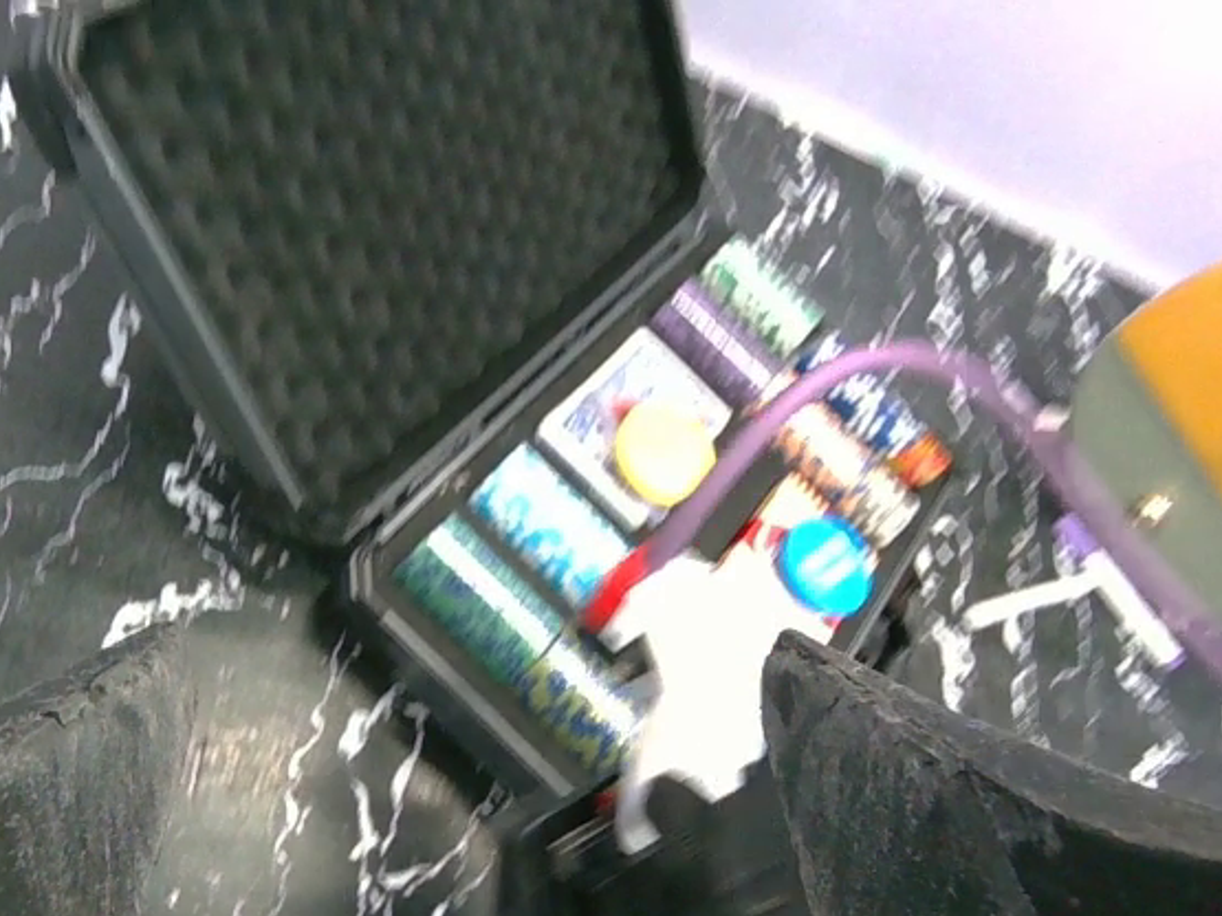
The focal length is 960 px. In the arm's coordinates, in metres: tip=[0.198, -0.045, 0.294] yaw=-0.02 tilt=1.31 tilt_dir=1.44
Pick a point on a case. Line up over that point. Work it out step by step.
Case: pixel (393, 192)
Where the gripper would land: (225, 835)
Offset right in the picture ≈ 0.028 m
Offset up in the picture ≈ 0.256 m
Picture right, in the arm's axes = (cos(yaw), sin(yaw)) = (cos(-0.02), sin(-0.02)) = (1.000, -0.020)
Picture up, in the arm's axes = (-sin(yaw), cos(yaw)) = (0.020, 1.000)
Move = offset right × picture right + offset up × picture up = 0.028 × (1.000, -0.020) + 0.256 × (0.020, 1.000) = (0.033, 0.255) m
New position = tip + move = (0.198, -0.045) + (0.033, 0.255) = (0.231, 0.210) m
Length of the move = √(0.033² + 0.255²) = 0.257 m
Lined up to begin with (within 0.02 m)? 0.257 ≥ 0.02, so no
